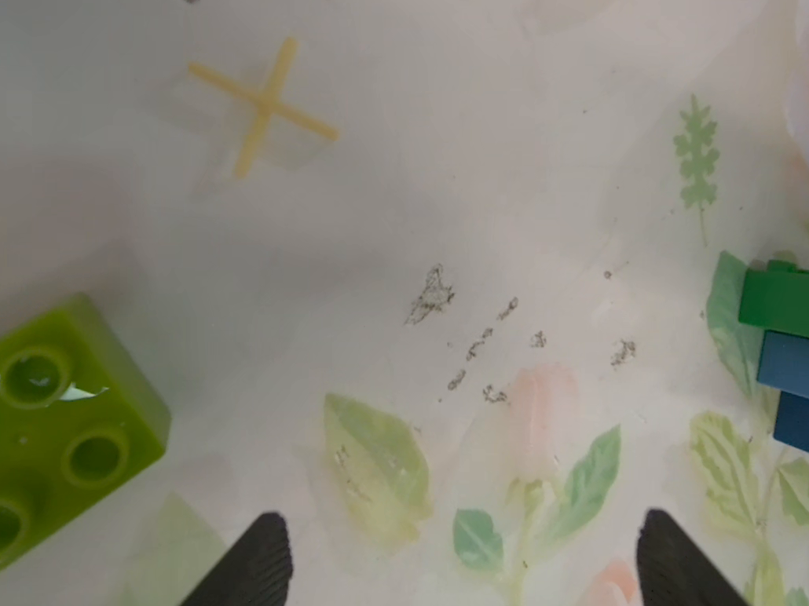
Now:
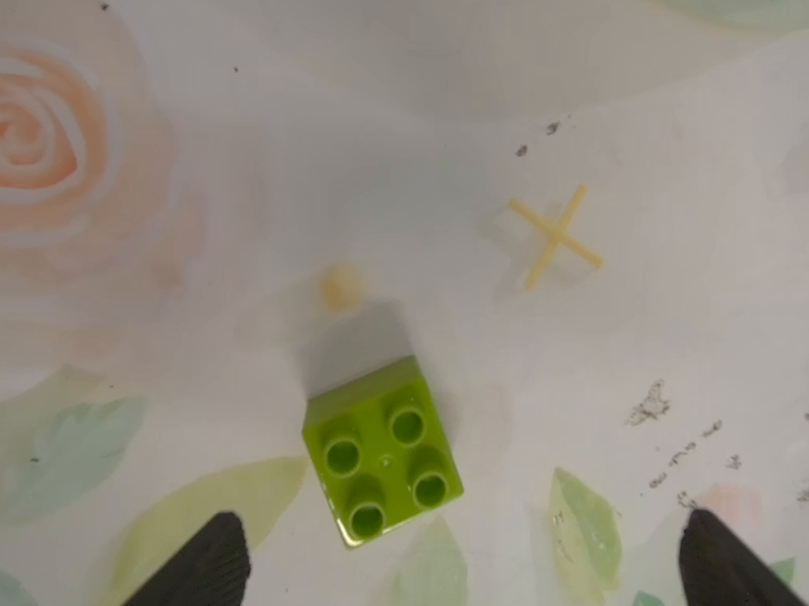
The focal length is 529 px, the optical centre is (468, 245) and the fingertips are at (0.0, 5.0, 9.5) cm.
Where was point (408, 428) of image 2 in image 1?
[35, 380]
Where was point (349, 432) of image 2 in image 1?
out of view
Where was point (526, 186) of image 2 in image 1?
[210, 43]
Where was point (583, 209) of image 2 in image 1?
[296, 68]
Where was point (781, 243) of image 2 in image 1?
[548, 90]
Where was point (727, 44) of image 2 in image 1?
out of view
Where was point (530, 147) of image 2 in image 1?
out of view
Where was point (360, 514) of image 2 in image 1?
out of view
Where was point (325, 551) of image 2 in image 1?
out of view
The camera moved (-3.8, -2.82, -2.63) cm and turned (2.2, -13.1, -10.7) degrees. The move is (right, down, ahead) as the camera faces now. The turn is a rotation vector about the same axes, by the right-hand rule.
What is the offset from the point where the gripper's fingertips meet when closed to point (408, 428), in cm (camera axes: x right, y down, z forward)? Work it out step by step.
Same point in image 1: (35, 380)
Lens distortion: small
Corrected for the turn = (35, 380) rotated by (-2.2, 13.1, 10.7) degrees = (189, 319)
Parallax in x = 189 − 408 = -219 px
Pixels from centre = 189 − 468 = -279 px
Depth = (focal length × move right − pixels from centre × move ahead) ÷ parallax = (529 × (-3.8) − (-279) × (-2.63)) ÷ (-219) = (-2010.2 − 733.77) ÷ (-219) = -2743.97 ÷ (-219) = 12.5 cm
Right of the camera ≈ -1.4 cm
Down from the camera ≈ 4.0 cm
From the fingertips = (right, down, depth) − fingertips = (-1.4, 4.0, 12.5) − (0.0, 5.0, 9.5) = (-1.4, -1.0, 3.0) cm
Between the fingers? no
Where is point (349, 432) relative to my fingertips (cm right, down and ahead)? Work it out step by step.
Same point in image 1: out of view, so can't triangulate
Estimated depth ≈ 12.4 cm
Right of the camera ≈ -2.8 cm
Down from the camera ≈ 4.1 cm
From the fingertips = (right, down, depth) − fingertips = (-2.8, 4.1, 12.4) − (0.0, 5.0, 9.5) = (-2.8, -0.9, 2.9) cm
Between the fingers? no
